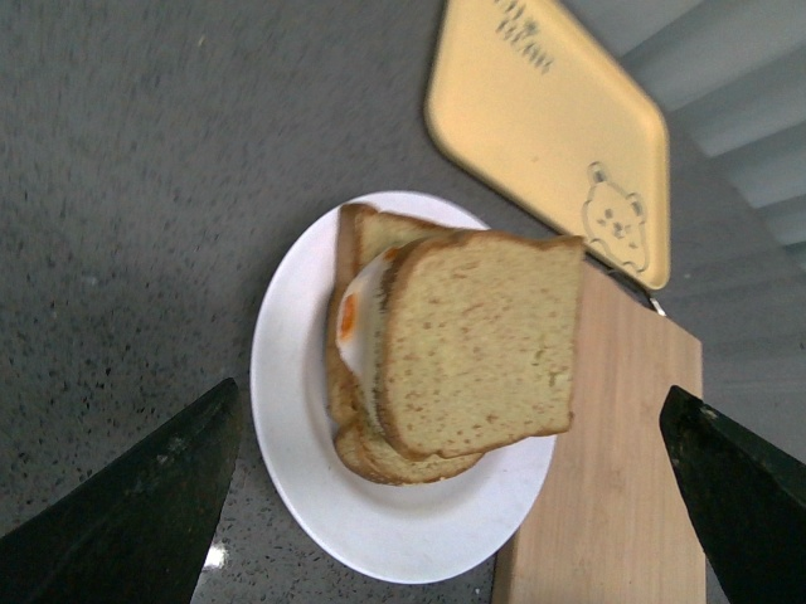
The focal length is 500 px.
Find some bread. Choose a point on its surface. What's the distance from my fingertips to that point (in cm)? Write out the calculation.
Where the fingertips would meet: pixel (446, 415), depth: about 10.2 cm
Bread: pixel (480, 305), depth: about 23.3 cm
Forward = object depth - fingertip depth = 23.3 - 10.2 = 13.1 cm
Right of the fingertips: about 2.7 cm
Down from the fingertips: about -2.3 cm
Straight-line distance = sqrt(forward^2 + right^2 + down^2) = sqrt(13.1^2 + 2.7^2 + (-2.3)^2) = 13.6 cm
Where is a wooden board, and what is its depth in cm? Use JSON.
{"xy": [606, 535], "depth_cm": 34.9}
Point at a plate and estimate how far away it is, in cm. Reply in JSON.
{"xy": [423, 534], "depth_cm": 25.0}
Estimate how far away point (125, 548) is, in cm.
6.6
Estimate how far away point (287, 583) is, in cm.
23.0
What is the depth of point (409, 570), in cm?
23.5
